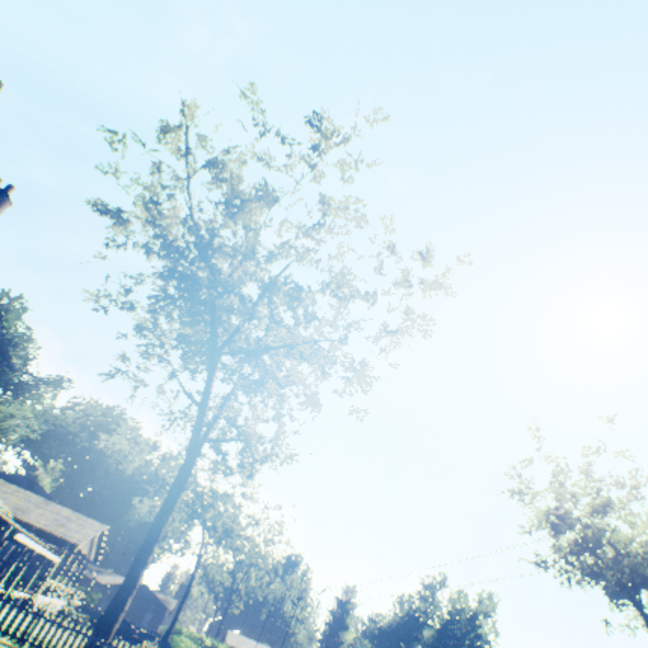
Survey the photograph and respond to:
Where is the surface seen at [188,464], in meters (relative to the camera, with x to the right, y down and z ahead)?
(-5.87, 6.31, 20.82)

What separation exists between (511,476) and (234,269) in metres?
20.1

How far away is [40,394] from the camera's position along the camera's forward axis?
6758 centimetres

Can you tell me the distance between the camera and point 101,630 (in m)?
16.8

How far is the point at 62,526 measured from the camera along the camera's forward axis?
3209 cm

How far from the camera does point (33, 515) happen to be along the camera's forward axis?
104 feet

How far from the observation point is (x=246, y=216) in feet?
68.7

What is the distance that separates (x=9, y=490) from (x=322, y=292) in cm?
2864

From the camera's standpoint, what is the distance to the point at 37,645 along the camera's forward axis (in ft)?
52.2

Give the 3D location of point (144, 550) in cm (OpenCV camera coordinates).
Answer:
(-711, 917, 1865)

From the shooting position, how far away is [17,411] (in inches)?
2298

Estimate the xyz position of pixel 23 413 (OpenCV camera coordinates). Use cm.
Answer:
(-3566, 1121, 5860)

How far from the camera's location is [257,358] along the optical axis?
20.6 meters

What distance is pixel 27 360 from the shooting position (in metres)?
70.1
